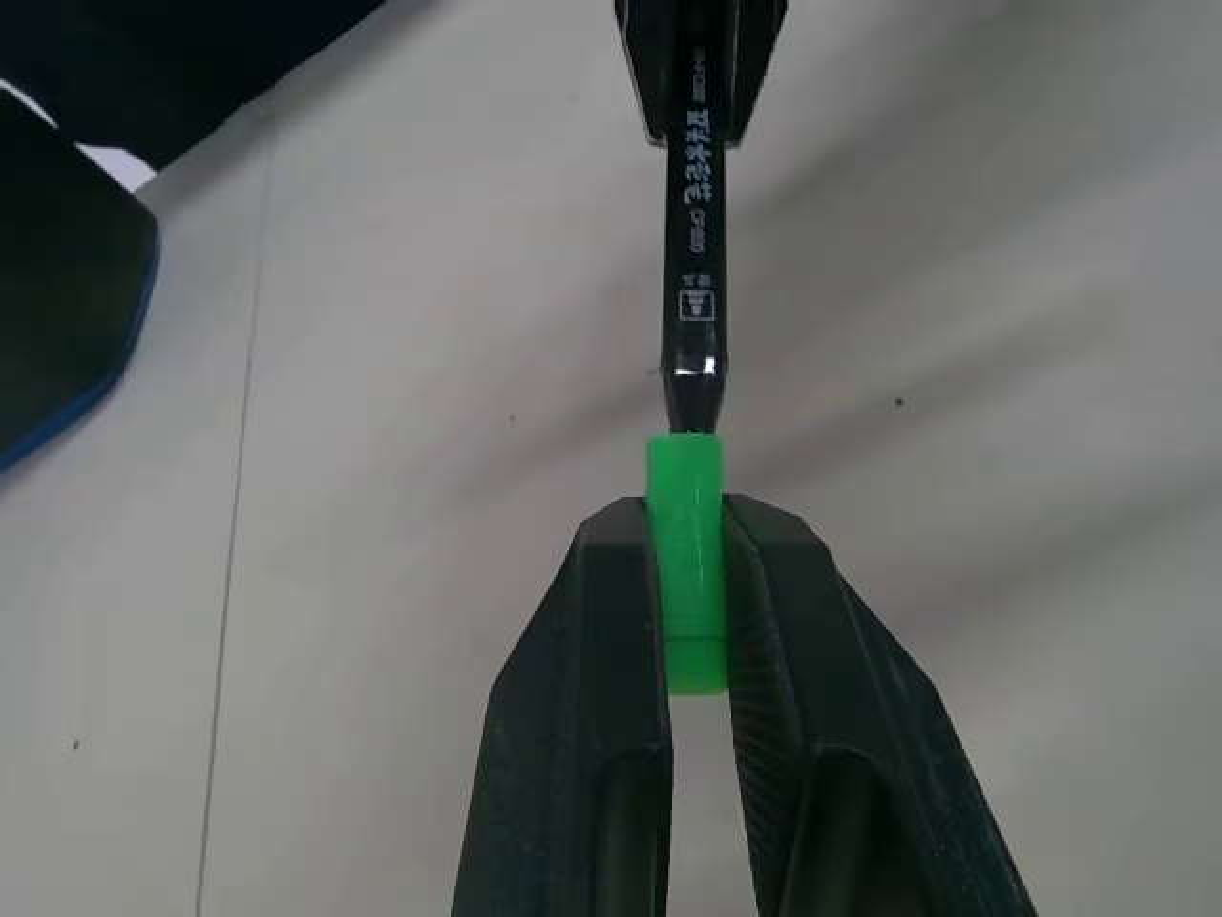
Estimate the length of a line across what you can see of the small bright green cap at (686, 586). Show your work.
Physical size ≈ 3.2 cm
Endpoints: (682, 434), (689, 694)
Size in the image = √((689 − 682)² + (694 − 434)²) = 260 px
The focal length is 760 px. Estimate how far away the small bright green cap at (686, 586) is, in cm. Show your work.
Depth = focal length × physical size / size in the image = 760 × 3.2 / 260 = 9.4 cm
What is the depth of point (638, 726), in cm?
6.0
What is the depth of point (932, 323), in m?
0.182
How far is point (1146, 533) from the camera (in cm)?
14.0
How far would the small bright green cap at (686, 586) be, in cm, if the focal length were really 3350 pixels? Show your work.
Depth = focal length × physical size / size in the image = 3350 × 3.2 / 260 = 41.2 cm
